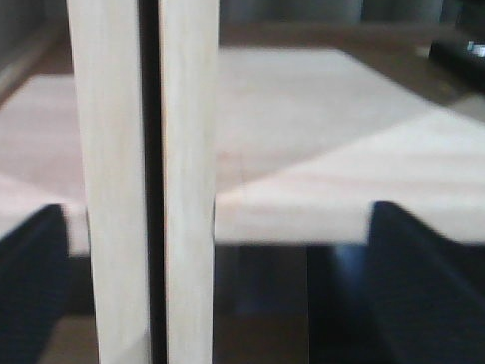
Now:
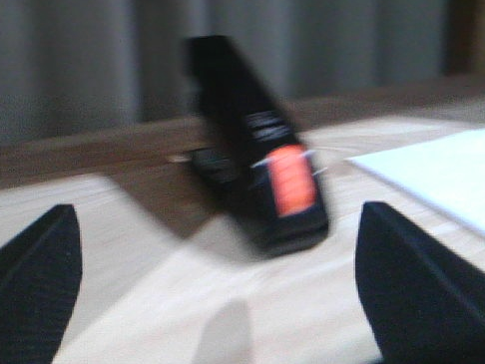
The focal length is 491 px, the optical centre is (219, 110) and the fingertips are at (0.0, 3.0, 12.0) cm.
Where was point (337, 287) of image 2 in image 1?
out of view
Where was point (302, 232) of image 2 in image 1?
out of view
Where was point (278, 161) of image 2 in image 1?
out of view
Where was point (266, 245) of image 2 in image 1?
out of view
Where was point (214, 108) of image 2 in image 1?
out of view
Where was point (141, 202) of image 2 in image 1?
[388, 75]
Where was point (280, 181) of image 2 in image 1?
out of view
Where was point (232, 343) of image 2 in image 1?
out of view
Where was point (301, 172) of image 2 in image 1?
out of view
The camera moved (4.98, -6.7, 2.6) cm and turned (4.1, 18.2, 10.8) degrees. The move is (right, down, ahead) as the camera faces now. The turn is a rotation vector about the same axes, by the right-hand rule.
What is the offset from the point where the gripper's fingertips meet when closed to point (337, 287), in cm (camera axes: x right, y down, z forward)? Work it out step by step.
In image 1: out of view, so can't triangulate
Depth: about 22.4 cm
Right of the camera = (x - centre x) * depth / focal length = (337 - 219) * 22.4 / 491 = 5.4 cm
Down from the camera = (y - centre y) * depth / focal length = (287 - 110) * 22.4 / 491 = 8.1 cm
Offset = (right, down, depth) - fingertips = (5.4, 8.1, 22.4) - (0.0, 3.0, 12.0) = (5.4, 5.1, 10.4) cm
Between the fingers? no
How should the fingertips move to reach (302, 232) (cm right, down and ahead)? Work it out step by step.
In image 1: out of view, so can't triangulate
Depth: about 23.8 cm
Right of the camera = (x - centre x) * depth / focal length = (302 - 219) * 23.8 / 491 = 4.0 cm
Down from the camera = (y - centre y) * depth / focal length = (232 - 110) * 23.8 / 491 = 5.9 cm
Offset = (right, down, depth) - fingertips = (4.0, 5.9, 23.8) - (0.0, 3.0, 12.0) = (4.0, 2.9, 11.8) cm
Between the fingers? no
